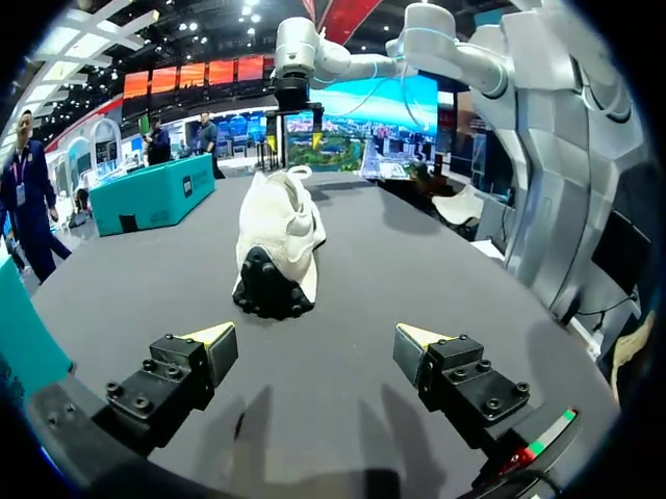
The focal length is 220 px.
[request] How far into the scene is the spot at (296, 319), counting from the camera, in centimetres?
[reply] Its depth is about 20.9 centimetres.
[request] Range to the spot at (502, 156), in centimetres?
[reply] Its depth is about 93.1 centimetres.
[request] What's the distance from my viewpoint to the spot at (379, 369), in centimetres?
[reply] Somewhere near 15.7 centimetres.
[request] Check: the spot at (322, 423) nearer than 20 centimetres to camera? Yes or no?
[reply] yes
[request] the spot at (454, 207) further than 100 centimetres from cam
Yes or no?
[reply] yes
